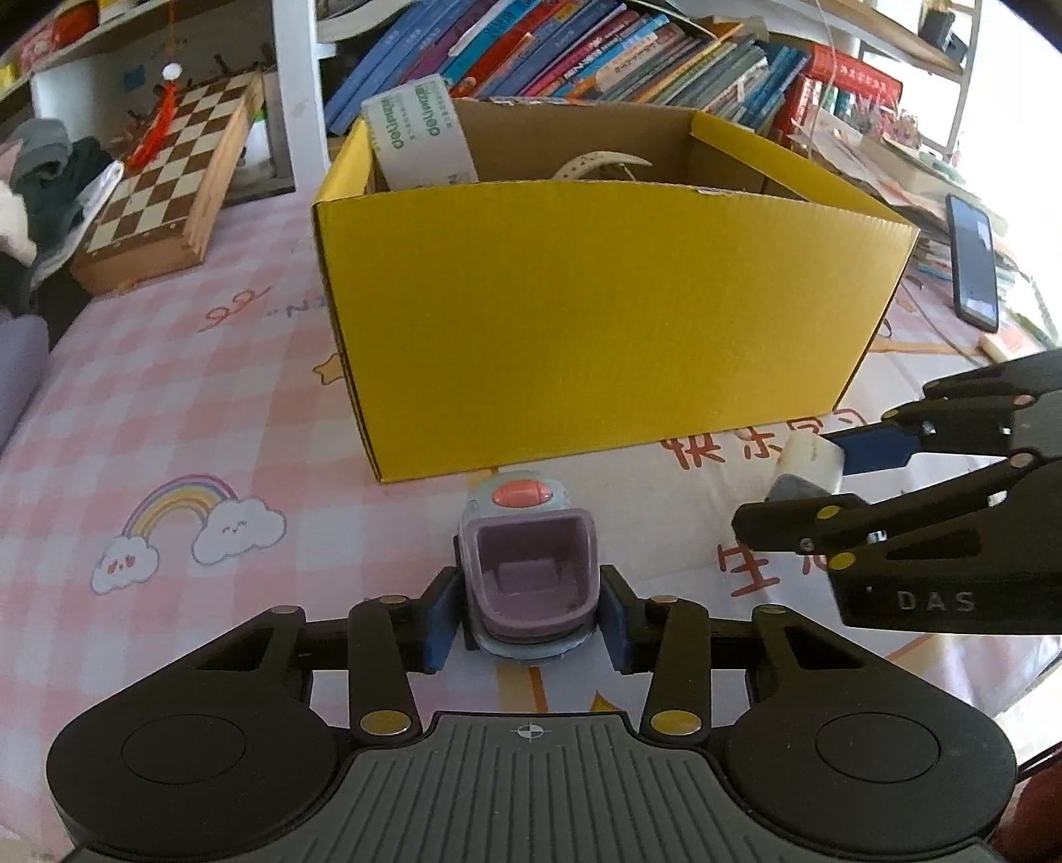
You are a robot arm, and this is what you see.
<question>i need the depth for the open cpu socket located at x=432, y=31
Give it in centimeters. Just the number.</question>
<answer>Not in this picture.</answer>
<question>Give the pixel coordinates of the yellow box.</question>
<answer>x=597, y=318</answer>
